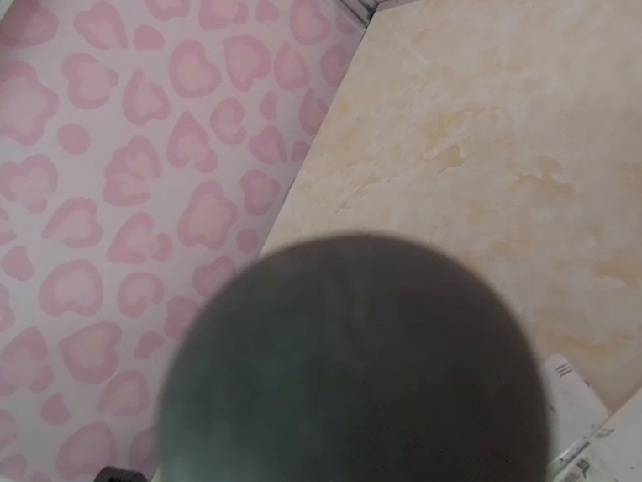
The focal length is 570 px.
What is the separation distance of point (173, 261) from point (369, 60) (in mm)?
366

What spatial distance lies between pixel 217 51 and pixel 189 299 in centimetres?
32.1

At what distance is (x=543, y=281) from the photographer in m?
0.417

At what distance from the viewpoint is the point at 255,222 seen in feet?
2.719

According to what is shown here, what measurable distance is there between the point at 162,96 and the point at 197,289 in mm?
251

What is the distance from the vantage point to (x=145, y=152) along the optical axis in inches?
28.77

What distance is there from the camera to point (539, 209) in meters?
0.444

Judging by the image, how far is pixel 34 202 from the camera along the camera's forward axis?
2.209 ft

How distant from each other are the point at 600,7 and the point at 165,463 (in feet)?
1.748

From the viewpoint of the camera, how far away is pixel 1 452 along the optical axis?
70.0 cm

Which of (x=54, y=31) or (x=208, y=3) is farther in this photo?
(x=208, y=3)

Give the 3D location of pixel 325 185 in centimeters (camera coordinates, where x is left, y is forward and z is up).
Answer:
(-0.7, 69.8, 6.7)

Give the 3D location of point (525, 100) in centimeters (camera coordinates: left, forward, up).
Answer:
(-18.9, 50.3, 12.2)

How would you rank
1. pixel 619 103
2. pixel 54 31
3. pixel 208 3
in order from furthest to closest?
1. pixel 208 3
2. pixel 54 31
3. pixel 619 103

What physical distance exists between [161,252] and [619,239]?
1.850 ft

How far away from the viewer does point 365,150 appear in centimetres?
66.4

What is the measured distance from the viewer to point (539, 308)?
0.411 meters

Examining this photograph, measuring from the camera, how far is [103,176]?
0.709m

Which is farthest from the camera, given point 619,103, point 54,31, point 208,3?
point 208,3

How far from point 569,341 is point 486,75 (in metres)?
0.282

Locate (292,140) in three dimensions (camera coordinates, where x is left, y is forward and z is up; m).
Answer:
(0.041, 0.842, 0.144)
